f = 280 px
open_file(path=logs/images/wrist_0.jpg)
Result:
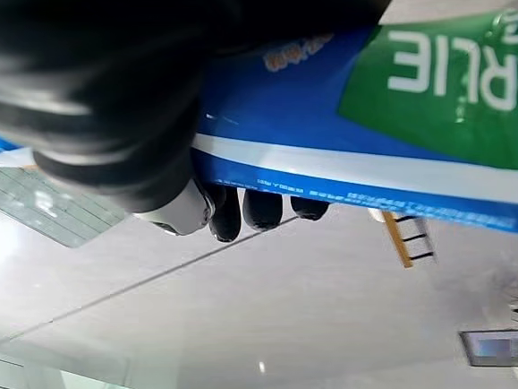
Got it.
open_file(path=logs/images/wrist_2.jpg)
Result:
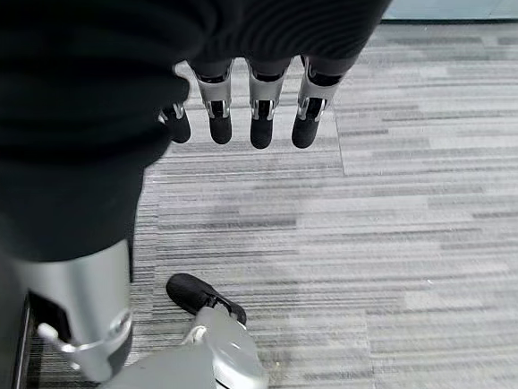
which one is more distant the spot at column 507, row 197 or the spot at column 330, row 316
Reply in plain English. Looks like the spot at column 507, row 197.
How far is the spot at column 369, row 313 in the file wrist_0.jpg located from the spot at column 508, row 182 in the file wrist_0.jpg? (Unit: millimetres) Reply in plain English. They're about 930 mm apart.
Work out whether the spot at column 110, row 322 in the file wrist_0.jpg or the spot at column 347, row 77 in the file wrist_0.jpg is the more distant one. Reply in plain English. Probably the spot at column 110, row 322 in the file wrist_0.jpg.
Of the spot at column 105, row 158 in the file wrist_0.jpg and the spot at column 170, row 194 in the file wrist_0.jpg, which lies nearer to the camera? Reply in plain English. The spot at column 105, row 158 in the file wrist_0.jpg is closest.
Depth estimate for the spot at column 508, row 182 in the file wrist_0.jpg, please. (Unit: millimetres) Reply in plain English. Somewhere near 71 mm.
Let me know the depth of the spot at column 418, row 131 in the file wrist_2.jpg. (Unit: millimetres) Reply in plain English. Close to 738 mm.
